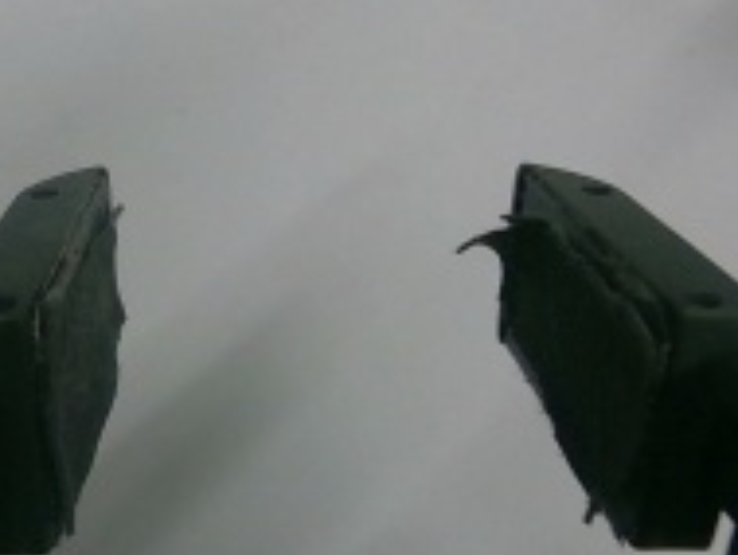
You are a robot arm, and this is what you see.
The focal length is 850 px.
Input: Need depth of the surface at (322,287) from the camera.
Output: About 0.158m from the camera.
Input: the depth at the surface at (185,443)?
Output: It's roughly 0.138m from the lens.
Input: I'd like to know how much farther the surface at (361,470) is than the surface at (669,349) from where the camera is.
Output: Roughly 0.068m farther from the camera.
Input: Report the depth value at the surface at (544,224).
Output: Somewhere near 0.101m.
Input: does the surface at (25,318) exceed 0.05m in distance from the camera
Output: Yes
Input: Guess how far the surface at (357,478) is from the lens.
Output: Maybe 0.147m.
